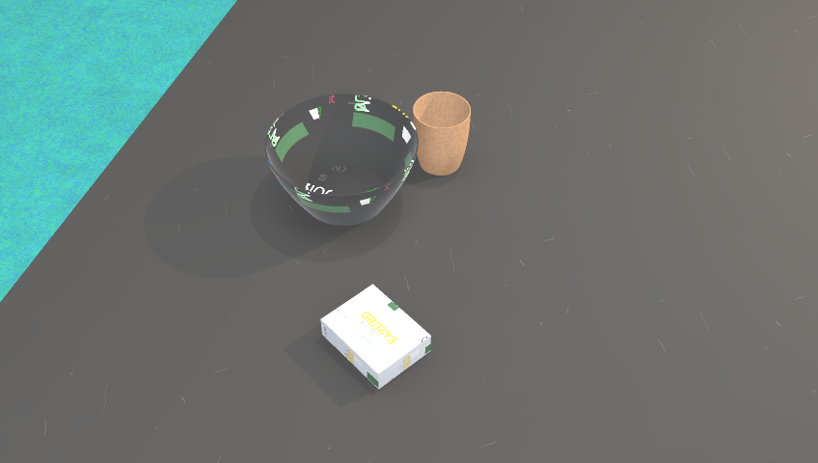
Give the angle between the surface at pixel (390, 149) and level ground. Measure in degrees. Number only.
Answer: 65
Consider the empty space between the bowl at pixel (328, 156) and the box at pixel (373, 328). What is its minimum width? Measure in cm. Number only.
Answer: 8
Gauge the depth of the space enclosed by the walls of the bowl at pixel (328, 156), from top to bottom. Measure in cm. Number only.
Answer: 7
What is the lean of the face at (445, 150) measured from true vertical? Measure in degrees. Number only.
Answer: 4
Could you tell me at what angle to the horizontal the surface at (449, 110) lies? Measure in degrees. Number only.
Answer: 88
